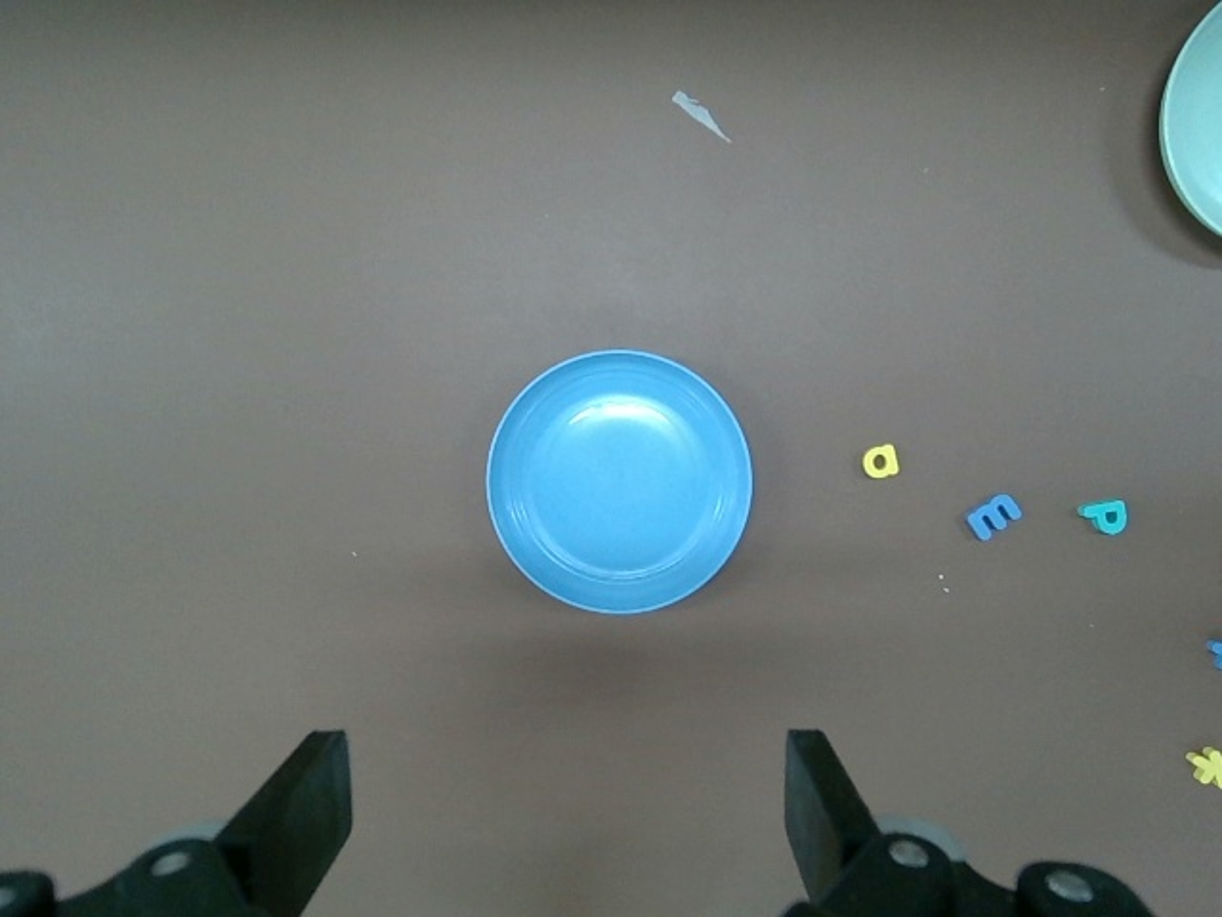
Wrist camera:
**Question:** The blue plate seen at column 617, row 459 — how wide is it in reality (centimeters)?
**Answer:** about 19.7 centimeters

